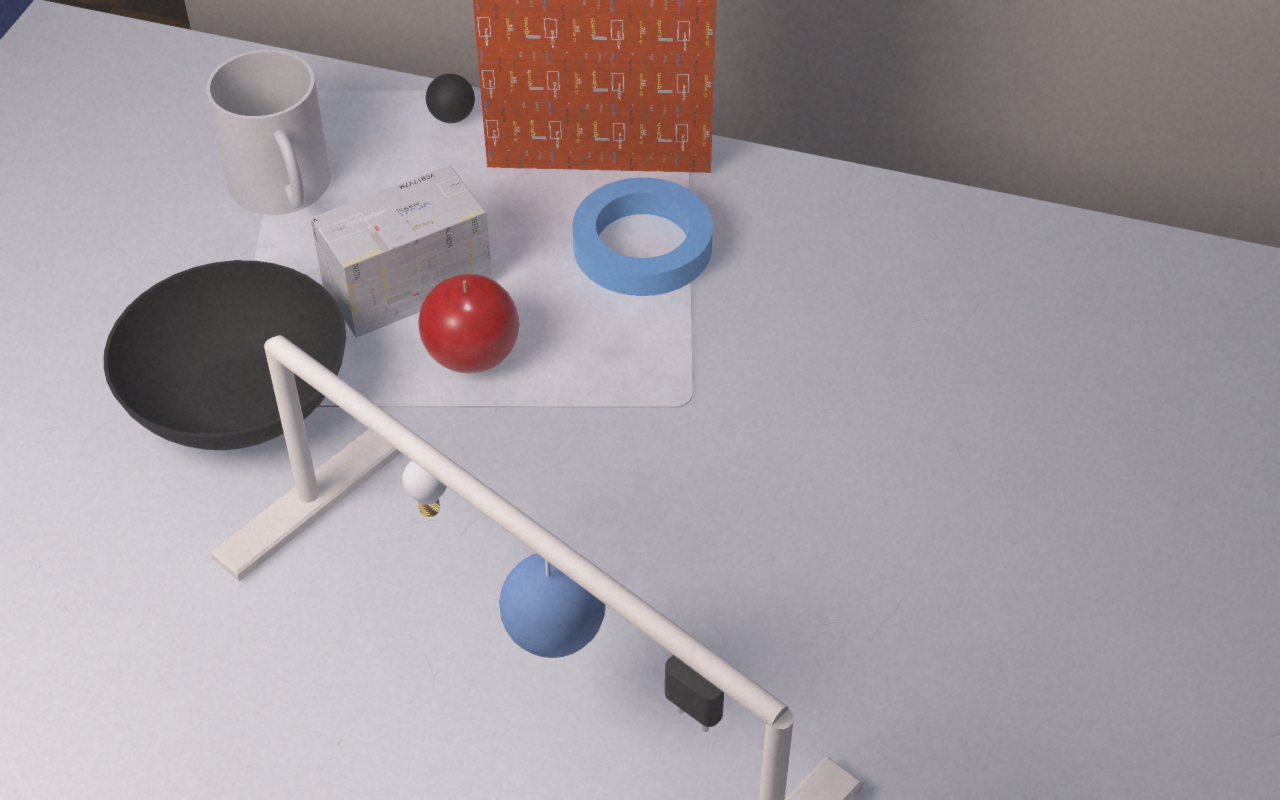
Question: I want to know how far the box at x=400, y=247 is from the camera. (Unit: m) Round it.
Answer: 1.4 metres.

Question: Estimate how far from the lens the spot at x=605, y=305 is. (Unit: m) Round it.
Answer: 1.5 metres.

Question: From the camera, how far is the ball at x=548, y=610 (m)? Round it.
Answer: 1.1 metres.

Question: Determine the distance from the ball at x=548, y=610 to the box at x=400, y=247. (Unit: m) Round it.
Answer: 0.4 metres.

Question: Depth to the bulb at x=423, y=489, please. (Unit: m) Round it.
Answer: 1.2 metres.

